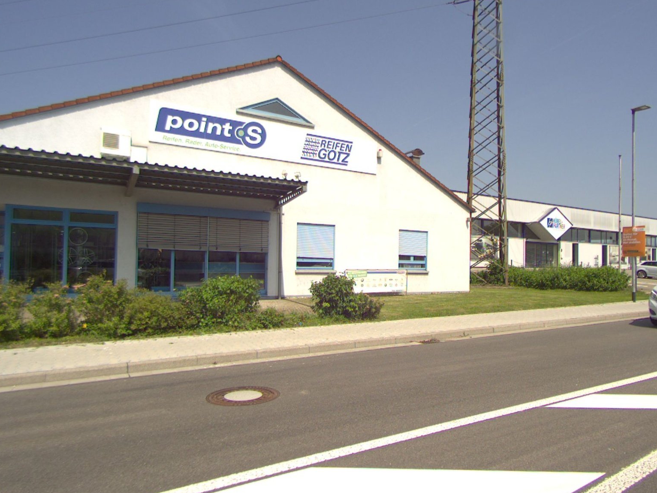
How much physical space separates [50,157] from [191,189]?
420cm

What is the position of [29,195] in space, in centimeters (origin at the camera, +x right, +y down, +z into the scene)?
(-853, -141, 1218)

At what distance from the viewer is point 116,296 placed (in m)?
8.11

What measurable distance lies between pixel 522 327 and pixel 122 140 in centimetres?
1241

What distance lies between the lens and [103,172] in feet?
40.3

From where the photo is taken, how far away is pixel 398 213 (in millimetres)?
18845

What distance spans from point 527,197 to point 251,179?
3658cm

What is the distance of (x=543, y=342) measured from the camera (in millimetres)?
8305

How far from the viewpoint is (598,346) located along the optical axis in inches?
307

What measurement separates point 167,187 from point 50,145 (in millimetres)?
3316

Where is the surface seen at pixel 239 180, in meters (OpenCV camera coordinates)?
(-2.83, -2.01, 13.57)

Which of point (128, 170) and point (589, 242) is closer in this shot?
point (128, 170)

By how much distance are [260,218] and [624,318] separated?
11.9m

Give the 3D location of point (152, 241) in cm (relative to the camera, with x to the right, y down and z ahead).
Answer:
(-565, -15, 1367)

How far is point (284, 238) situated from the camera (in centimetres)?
1609

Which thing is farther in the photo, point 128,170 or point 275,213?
point 275,213

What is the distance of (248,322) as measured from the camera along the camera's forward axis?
30.7ft

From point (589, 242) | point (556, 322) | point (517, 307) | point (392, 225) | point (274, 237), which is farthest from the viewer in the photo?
point (589, 242)

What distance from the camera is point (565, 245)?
46.5 metres

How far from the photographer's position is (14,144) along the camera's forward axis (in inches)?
473

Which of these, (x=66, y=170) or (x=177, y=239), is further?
(x=177, y=239)

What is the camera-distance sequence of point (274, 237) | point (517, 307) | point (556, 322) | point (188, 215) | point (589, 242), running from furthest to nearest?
1. point (589, 242)
2. point (274, 237)
3. point (188, 215)
4. point (517, 307)
5. point (556, 322)

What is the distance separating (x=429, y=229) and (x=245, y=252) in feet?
27.8
